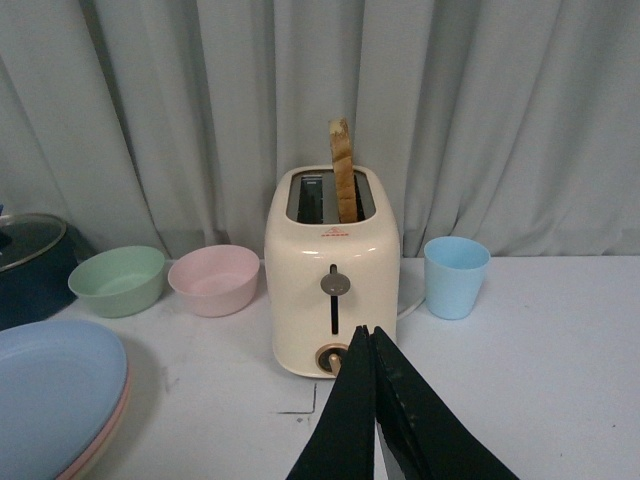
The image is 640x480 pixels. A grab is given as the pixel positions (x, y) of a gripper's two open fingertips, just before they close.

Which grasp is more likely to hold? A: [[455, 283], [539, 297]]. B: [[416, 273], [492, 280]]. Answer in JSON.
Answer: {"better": "B", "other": "slips"}

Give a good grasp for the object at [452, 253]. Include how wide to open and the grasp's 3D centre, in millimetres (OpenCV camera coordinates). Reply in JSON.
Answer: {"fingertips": [[416, 264], [492, 278]], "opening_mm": 90, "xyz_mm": [162, 32, 486]}

